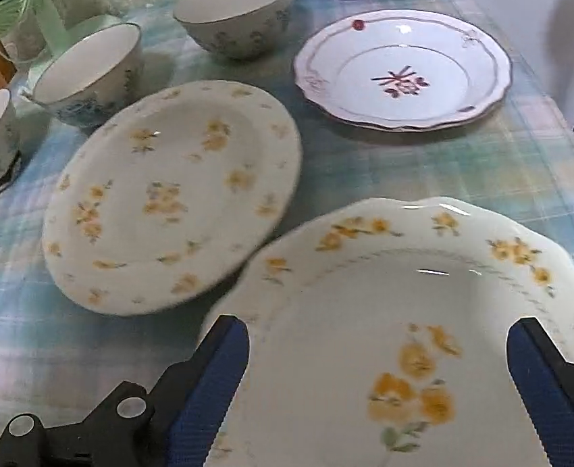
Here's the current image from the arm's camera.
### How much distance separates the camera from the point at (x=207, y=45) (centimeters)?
Around 35.8 cm

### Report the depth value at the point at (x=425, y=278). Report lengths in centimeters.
Around 21.2 cm

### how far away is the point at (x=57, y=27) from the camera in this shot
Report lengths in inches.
Around 18.7 in

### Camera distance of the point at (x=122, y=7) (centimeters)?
Around 56.4 cm

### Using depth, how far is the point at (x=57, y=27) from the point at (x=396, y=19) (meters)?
Around 0.463 m

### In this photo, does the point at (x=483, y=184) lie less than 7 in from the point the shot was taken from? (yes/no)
No

